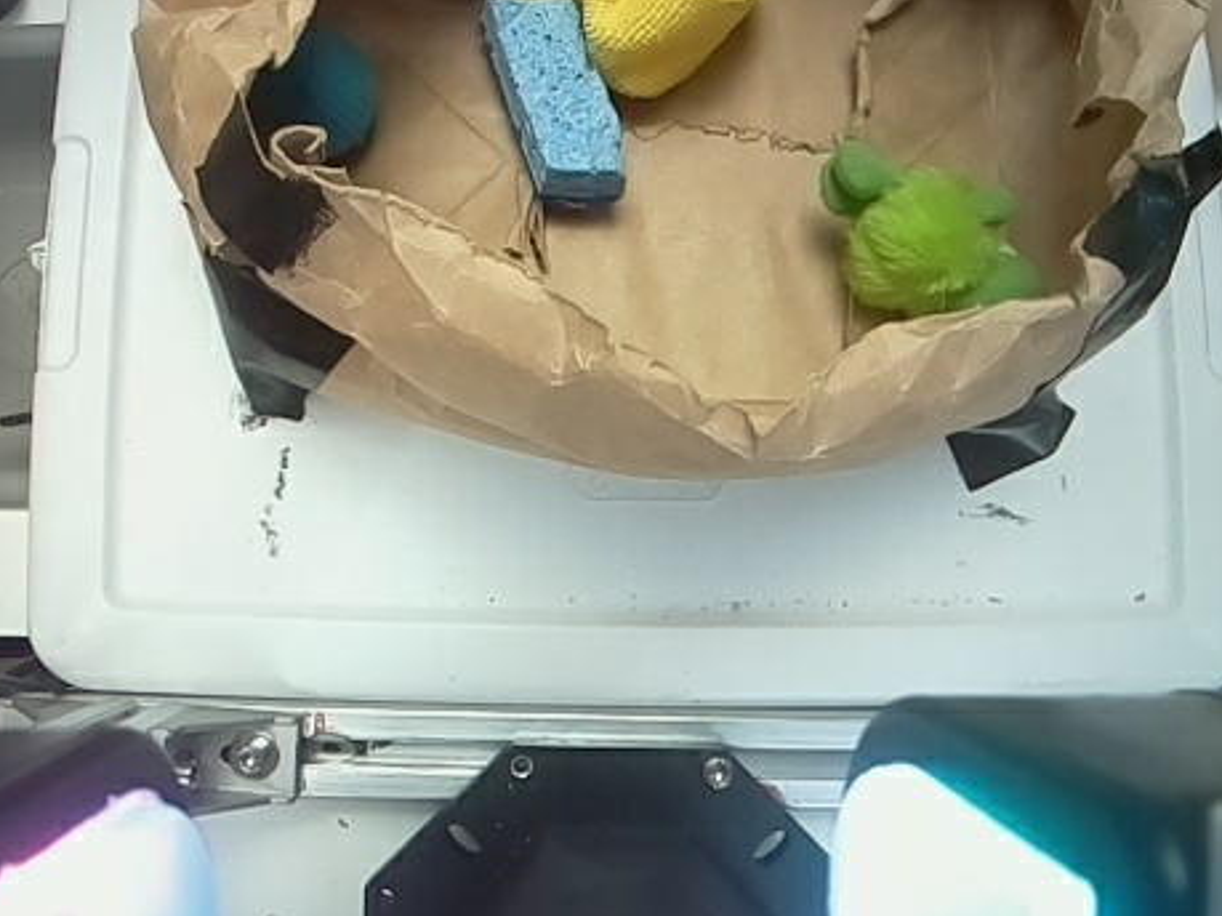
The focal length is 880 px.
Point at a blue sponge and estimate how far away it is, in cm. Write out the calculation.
Location: (568, 126)
Edge pixels: (524, 0), (594, 204)
Apparent size = √((594 - 524)² + (204 - 0)²) = 216 px
Physical size ≈ 6.9 cm
Depth = focal length × physical size / apparent size = 880 × 6.9 / 216 = 28.1 cm
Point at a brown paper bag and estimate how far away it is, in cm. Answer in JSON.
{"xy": [344, 278], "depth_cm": 17.9}
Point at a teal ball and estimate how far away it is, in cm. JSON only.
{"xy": [326, 86], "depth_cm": 26.6}
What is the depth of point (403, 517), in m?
0.291
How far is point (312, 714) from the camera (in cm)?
28.6
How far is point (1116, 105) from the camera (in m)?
0.204
